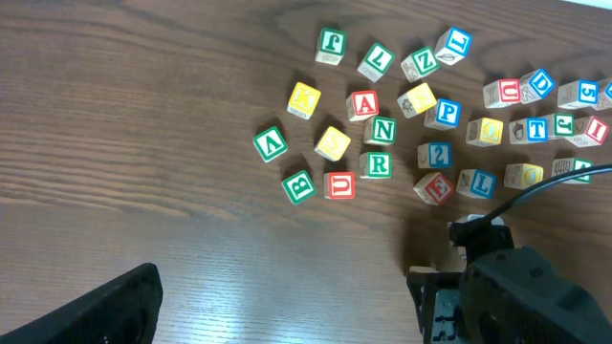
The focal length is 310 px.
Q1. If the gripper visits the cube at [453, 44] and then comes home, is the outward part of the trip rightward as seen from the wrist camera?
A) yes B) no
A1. A

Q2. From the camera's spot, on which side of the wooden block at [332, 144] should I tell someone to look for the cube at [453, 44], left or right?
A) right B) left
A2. A

